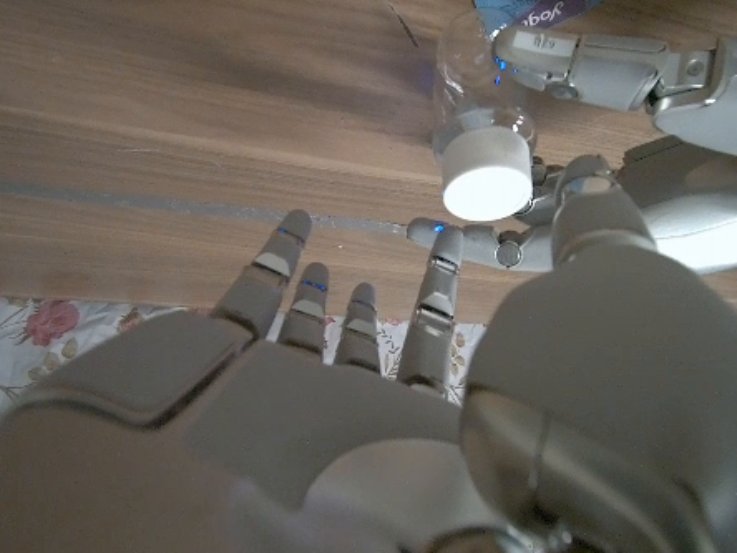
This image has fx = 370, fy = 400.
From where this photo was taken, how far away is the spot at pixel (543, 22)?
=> 21.0 cm
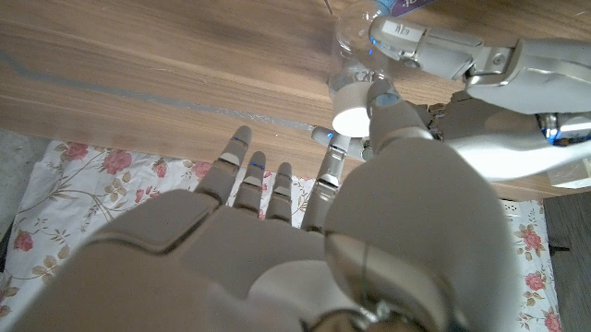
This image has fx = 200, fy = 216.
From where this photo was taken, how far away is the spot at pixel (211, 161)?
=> 56.0 cm
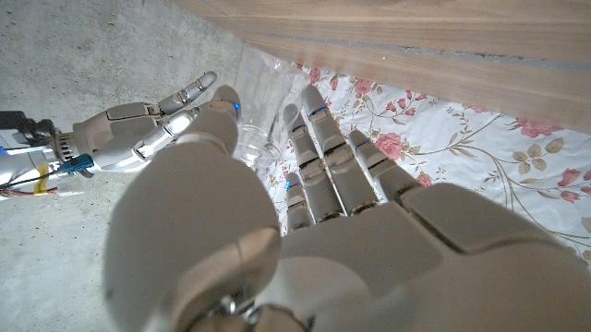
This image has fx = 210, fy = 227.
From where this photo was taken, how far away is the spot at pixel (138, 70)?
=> 61.6 cm
